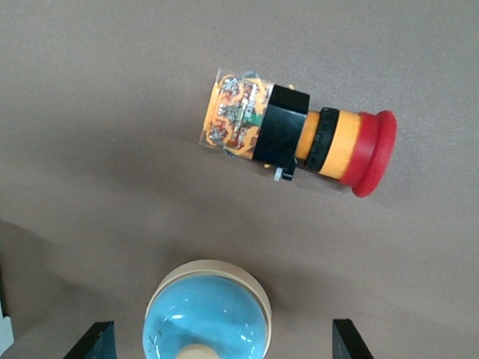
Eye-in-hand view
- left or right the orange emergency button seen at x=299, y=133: right
